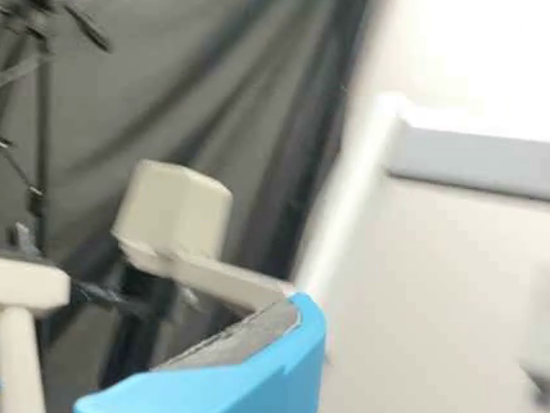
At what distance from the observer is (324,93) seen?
110.0 cm

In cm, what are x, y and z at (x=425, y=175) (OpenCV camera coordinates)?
(9.3, -1.9, 36.2)

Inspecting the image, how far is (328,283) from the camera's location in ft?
1.19

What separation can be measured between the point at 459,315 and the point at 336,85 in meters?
0.48

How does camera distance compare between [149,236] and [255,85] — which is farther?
[255,85]

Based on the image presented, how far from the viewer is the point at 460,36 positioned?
1.02 metres

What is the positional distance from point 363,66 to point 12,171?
0.67 metres

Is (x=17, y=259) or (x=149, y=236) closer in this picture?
(x=149, y=236)

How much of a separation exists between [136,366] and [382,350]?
596 millimetres

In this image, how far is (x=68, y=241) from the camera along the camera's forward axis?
3.209 feet

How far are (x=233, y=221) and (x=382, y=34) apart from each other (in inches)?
17.77

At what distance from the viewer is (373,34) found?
3.661ft

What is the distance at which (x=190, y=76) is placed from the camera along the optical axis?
1023mm

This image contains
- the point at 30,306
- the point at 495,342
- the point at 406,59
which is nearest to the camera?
the point at 30,306

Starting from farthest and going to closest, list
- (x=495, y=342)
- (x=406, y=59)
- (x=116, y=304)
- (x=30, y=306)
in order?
(x=406, y=59) → (x=495, y=342) → (x=30, y=306) → (x=116, y=304)

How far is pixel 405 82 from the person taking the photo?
105.3cm

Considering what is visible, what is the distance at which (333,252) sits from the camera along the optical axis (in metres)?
0.37

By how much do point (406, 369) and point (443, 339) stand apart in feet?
0.26

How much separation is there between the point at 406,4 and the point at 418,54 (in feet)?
0.36

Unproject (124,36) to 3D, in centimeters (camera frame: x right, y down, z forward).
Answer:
(-25.2, -28.2, 93.6)

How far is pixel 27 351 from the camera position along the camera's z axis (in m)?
0.56

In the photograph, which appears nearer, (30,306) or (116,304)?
(116,304)

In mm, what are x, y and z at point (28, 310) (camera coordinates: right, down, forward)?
(-270, 114, 592)
